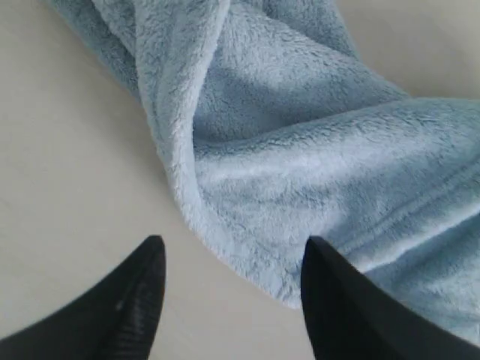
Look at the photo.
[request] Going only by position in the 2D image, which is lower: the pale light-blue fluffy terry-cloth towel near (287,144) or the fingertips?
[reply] the fingertips
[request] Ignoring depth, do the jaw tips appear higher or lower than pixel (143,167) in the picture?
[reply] lower
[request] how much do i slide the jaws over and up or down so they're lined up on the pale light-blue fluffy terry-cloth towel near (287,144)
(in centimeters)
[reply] right: 2.9 centimeters; up: 1.0 centimeters
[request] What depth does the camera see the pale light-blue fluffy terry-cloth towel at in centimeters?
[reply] 20.8 centimeters
